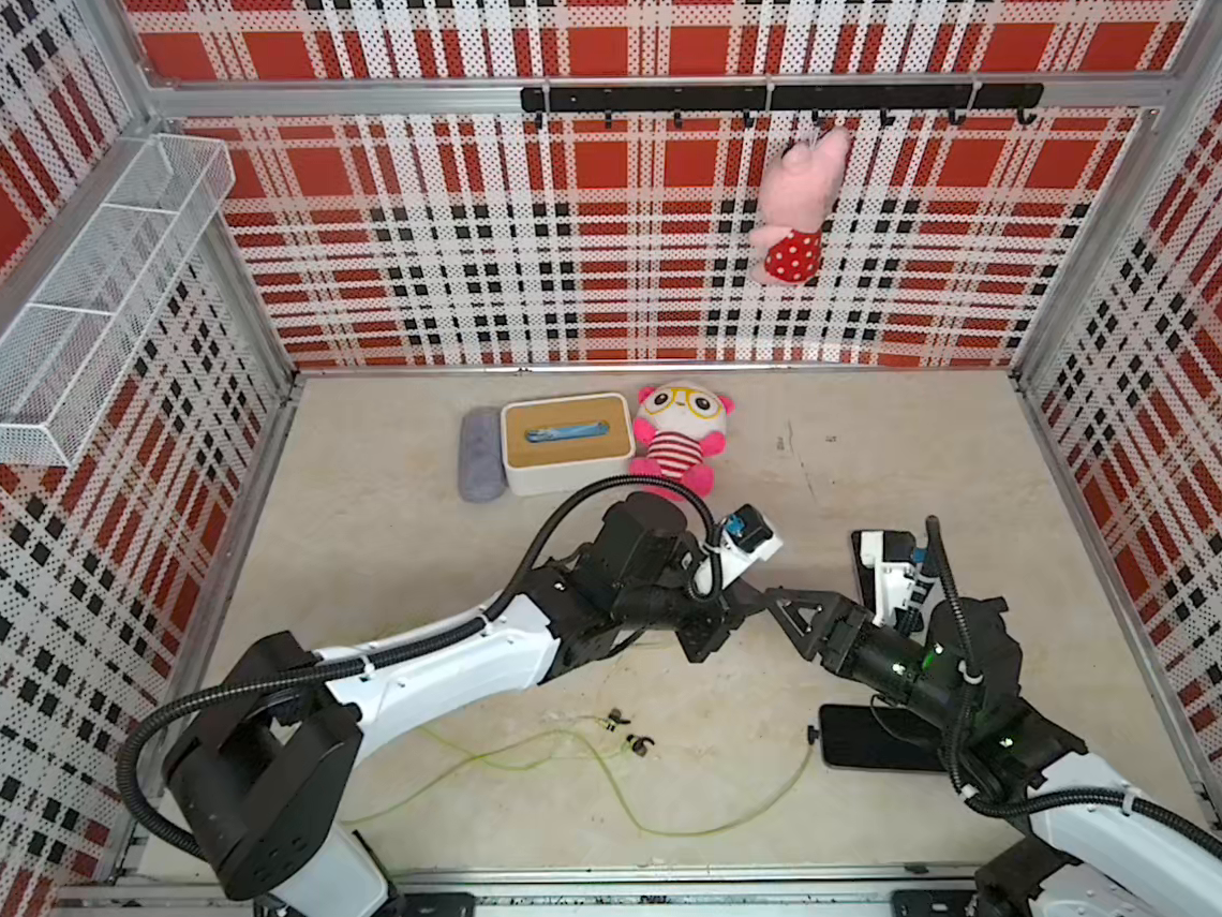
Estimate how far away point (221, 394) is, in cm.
110.8
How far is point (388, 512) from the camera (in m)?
1.08
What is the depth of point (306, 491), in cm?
110.2
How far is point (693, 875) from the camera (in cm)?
80.2
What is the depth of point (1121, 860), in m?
0.53
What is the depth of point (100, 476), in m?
0.85
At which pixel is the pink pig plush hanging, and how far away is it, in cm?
(788, 247), 99.4 cm
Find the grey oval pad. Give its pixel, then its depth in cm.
(482, 477), 107.3 cm
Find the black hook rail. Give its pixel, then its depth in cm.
(819, 100), 89.0 cm
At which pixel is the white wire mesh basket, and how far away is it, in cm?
(34, 398), 69.6 cm
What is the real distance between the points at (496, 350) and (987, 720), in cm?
89.5
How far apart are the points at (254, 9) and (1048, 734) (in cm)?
104.1
